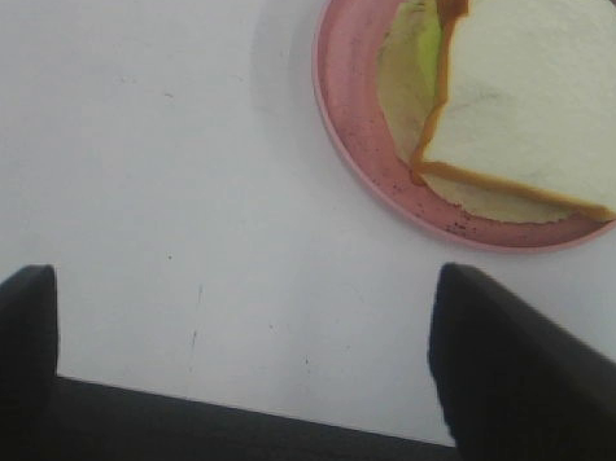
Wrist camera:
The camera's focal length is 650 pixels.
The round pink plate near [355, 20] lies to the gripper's right.
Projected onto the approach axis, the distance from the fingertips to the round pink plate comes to 303 mm.
